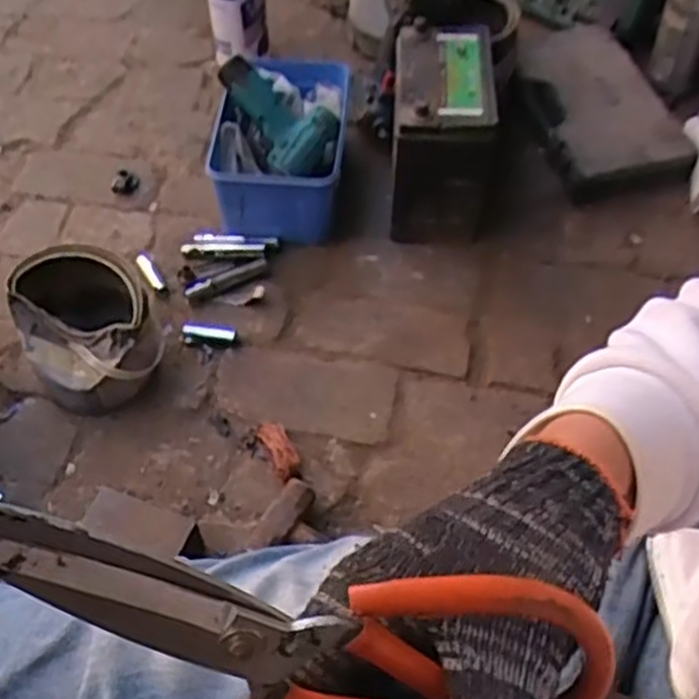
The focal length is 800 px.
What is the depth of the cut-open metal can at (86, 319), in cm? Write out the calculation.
Edge pixels: (56, 245), (117, 409)
True size ≈ 20.8 cm
Size in pixels = √((117 − 56)² + (409 − 245)²) = 175 px
Depth = focal length × true size ÷ size in pixels = 800 × 20.8 ÷ 175 = 95.1 cm
